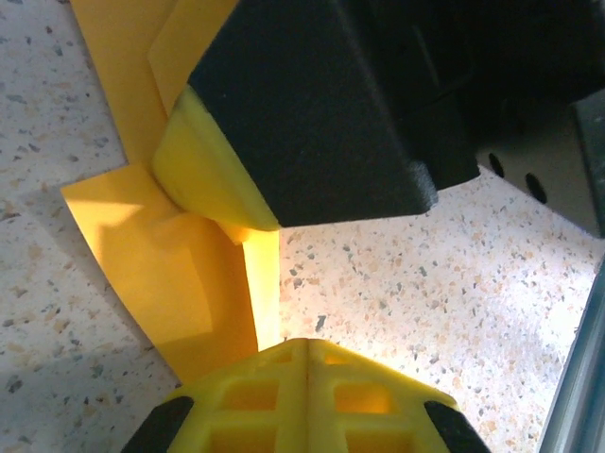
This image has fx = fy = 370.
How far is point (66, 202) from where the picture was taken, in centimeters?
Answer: The depth is 8.8 cm.
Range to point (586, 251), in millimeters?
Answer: It's roughly 192 mm from the lens.
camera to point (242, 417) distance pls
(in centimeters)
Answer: It's 5.9 cm away.
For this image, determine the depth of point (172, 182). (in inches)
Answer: Its depth is about 3.8 in.
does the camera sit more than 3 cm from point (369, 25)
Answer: yep
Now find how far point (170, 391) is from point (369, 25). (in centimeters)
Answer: I get 9.5 cm.
